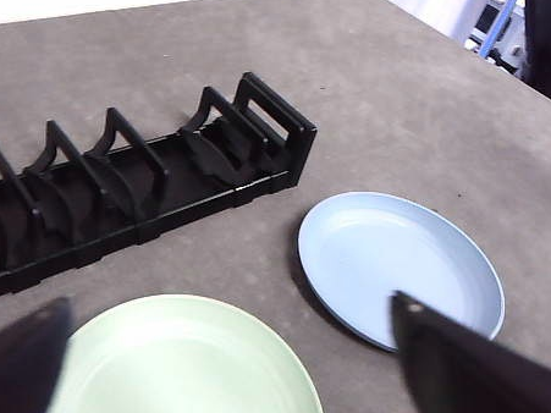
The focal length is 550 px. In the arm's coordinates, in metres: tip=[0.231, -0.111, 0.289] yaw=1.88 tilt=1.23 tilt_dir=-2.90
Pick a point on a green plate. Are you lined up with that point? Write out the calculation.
Green plate: pixel (178, 395)
Going straight down, the gripper lands: below the picture
Offset right in the picture: about 0.010 m
Offset up in the picture: about 0.135 m
Picture right, in the arm's axes = (cos(yaw), sin(yaw)) = (cos(1.88), sin(1.88)) = (-0.304, 0.953)
Picture up, in the arm's axes = (-sin(yaw), cos(yaw)) = (-0.953, -0.304)
Move = offset right * picture right + offset up * picture up = 0.010 * (-0.304, 0.953) + 0.135 * (-0.953, -0.304) = (-0.132, -0.032) m
Target = tip + move = (0.231, -0.111) + (-0.132, -0.032) = (0.099, -0.143) m
Distance to move = sqrt((-0.132)^2 + (-0.032)^2) = 0.136 m
Lined up (within 0.02 m)? 0.136 >= 0.02, so no
